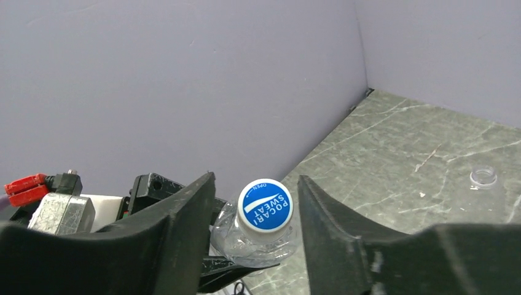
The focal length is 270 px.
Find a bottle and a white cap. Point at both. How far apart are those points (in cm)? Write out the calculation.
Bottle: pixel (467, 213), depth ≈ 54.3 cm
White cap: pixel (265, 208), depth ≈ 13.8 cm
Difference in the image plane ≈ 43.1 cm
Depth difference = 54.3 - 13.8 = 40.5 cm
Straight-line distance = √(difference in the image plane² + depth difference²) = √(43.1² + 40.5²) = 59.1 cm
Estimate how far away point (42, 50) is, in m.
0.422
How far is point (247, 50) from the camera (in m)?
0.616
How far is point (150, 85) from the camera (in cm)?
52.9
